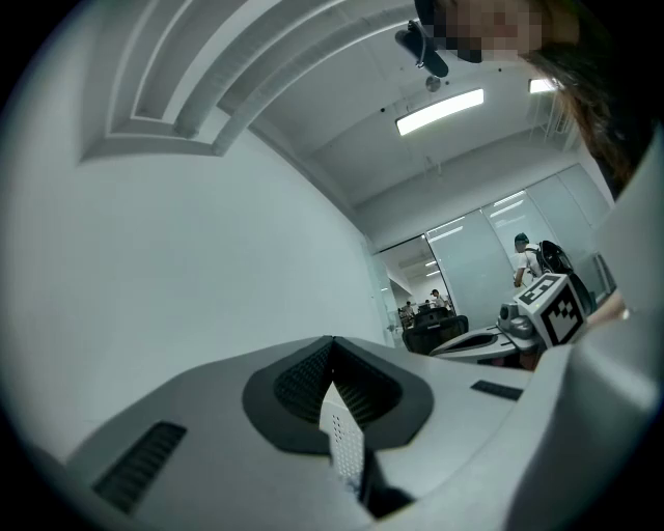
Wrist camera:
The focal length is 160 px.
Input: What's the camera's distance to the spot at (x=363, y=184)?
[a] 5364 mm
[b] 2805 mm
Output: b
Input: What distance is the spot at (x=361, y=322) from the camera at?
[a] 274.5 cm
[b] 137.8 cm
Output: b
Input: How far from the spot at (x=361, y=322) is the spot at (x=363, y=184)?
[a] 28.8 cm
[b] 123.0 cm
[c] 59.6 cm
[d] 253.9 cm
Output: d
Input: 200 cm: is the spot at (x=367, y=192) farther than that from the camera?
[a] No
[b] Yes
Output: b
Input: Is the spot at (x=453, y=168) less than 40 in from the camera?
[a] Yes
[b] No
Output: b
